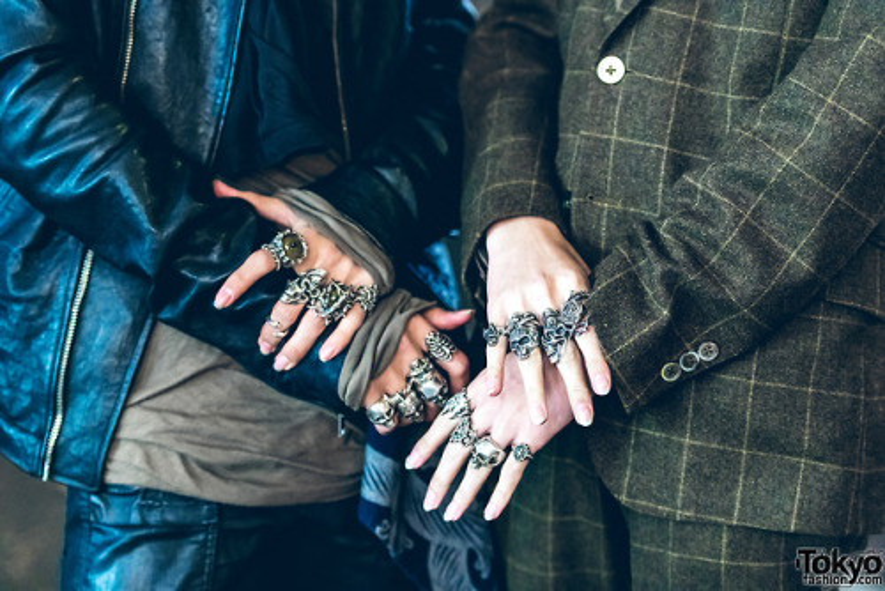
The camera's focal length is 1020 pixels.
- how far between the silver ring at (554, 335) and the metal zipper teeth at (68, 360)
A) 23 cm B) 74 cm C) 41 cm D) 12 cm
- C
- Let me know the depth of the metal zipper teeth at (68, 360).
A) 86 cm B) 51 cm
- A
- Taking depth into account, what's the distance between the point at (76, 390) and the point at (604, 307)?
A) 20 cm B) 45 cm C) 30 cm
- B
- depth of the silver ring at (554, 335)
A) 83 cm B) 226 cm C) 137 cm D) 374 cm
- A
